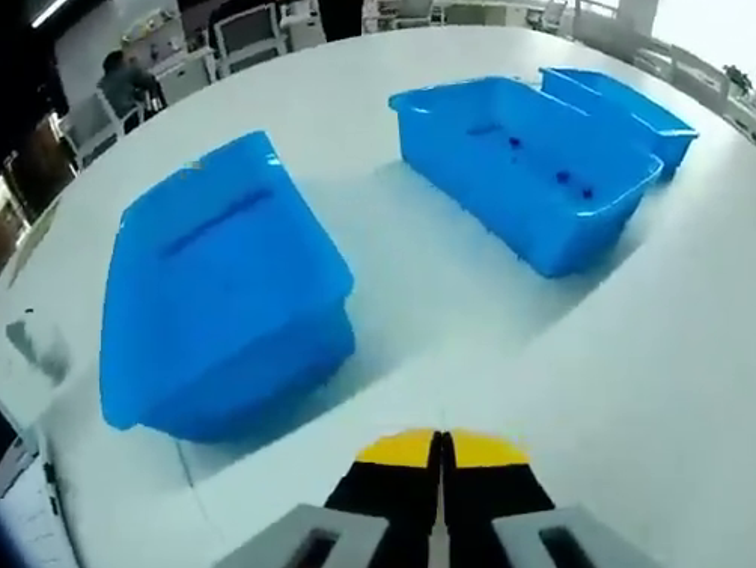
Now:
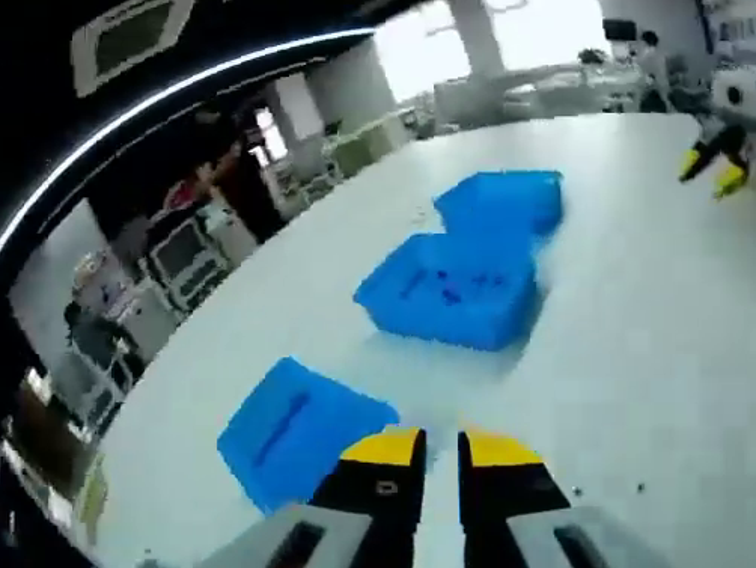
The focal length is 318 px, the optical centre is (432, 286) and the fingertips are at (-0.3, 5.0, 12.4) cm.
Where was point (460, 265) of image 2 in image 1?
[544, 145]
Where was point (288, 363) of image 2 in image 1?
[257, 141]
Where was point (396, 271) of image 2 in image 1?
[460, 102]
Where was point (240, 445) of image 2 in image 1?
[145, 226]
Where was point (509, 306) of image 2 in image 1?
[587, 231]
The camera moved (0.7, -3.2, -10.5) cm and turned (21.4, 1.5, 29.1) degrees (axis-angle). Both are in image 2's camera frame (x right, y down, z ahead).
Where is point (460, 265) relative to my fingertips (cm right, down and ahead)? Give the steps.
Match in image 1: (544, 145)
Lens distortion: too large to triangulate
Depth by eye ≈ 37.8 cm
Right of the camera = (x − centre x) × depth / focal length = (460 − 432) × 37.8 / 318 = 3.3 cm
Down from the camera = (y − centre y) × depth / focal length = (265 − 286) × 37.8 / 318 = -2.5 cm
From the fingertips = (right, down, depth) − fingertips = (3.3, -2.5, 37.8) − (-0.3, 5.0, 12.4) = (3.6, -7.5, 25.4) cm
Between the fingers? no
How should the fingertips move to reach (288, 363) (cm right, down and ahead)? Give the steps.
Match in image 1: (257, 141)
Lens distortion: too large to triangulate
Depth by eye ≈ 29.1 cm
Right of the camera ≈ -14.6 cm
Down from the camera ≈ 7.8 cm
From the fingertips = (right, down, depth) − fingertips = (-14.6, 7.8, 29.1) − (-0.3, 5.0, 12.4) = (-14.3, 2.8, 16.7) cm
Between the fingers? no
